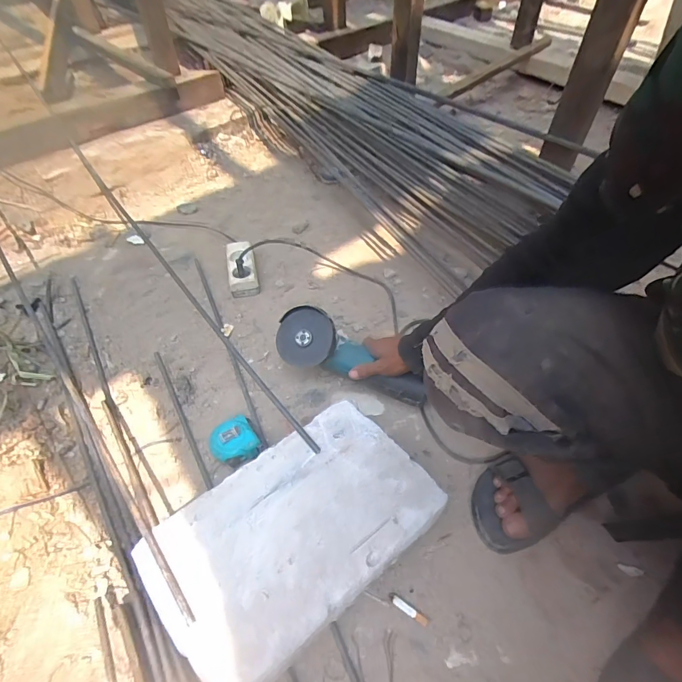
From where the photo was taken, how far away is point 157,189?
45.37 inches

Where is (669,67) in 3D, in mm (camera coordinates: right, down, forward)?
(189, -156, 235)

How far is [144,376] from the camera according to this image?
2.477 ft

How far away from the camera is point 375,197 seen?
1.026m

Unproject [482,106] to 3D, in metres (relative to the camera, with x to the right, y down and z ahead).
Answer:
(0.501, -0.825, 1.460)

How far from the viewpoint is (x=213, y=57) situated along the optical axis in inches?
55.87

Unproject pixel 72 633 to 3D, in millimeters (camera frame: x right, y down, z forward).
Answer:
(-313, 343, 465)

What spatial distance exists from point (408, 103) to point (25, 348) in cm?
105.3

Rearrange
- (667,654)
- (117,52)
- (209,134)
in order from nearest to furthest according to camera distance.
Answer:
(667,654) < (209,134) < (117,52)

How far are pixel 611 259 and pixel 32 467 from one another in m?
0.778

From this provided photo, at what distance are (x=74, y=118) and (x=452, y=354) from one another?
1.342 m

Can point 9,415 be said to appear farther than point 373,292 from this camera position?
No

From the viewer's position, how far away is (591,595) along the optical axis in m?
0.488

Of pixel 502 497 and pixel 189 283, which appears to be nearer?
pixel 502 497

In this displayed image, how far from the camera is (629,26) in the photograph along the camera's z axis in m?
0.757

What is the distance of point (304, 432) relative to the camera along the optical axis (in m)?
0.538

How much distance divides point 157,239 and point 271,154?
44.1cm

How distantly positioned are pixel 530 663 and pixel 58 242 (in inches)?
49.87

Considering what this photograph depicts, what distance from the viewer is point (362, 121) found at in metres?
1.079

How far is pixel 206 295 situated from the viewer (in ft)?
2.864

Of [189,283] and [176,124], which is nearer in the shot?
[189,283]

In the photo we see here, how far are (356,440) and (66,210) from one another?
3.396 feet

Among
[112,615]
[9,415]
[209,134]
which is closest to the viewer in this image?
[112,615]
